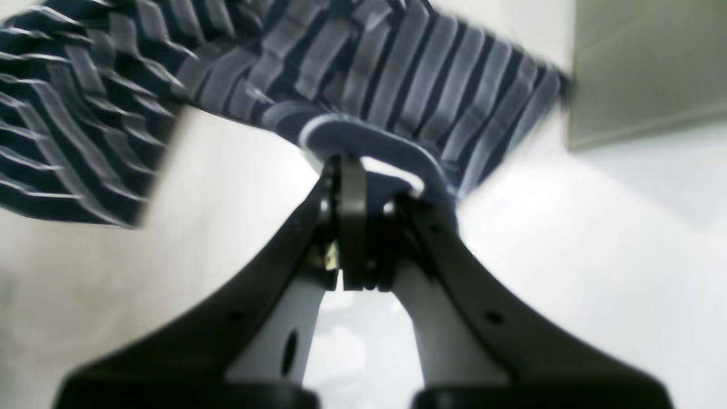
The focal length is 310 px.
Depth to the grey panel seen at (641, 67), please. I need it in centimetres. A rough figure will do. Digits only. 23
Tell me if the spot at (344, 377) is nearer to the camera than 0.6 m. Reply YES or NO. YES
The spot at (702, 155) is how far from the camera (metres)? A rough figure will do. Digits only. 0.30
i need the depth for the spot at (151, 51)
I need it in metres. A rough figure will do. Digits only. 0.27
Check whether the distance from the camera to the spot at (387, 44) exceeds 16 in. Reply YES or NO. NO
